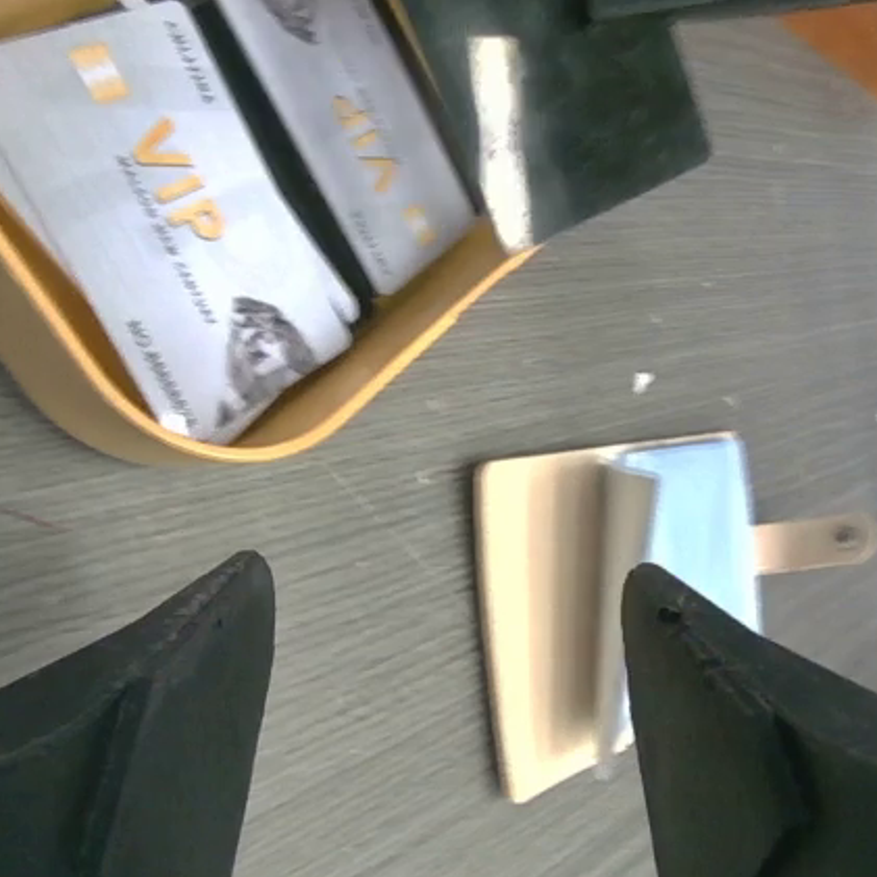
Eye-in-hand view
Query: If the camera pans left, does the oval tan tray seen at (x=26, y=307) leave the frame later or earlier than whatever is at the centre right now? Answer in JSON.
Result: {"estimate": "later"}
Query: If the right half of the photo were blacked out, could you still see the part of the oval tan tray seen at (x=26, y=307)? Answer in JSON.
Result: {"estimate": "yes"}
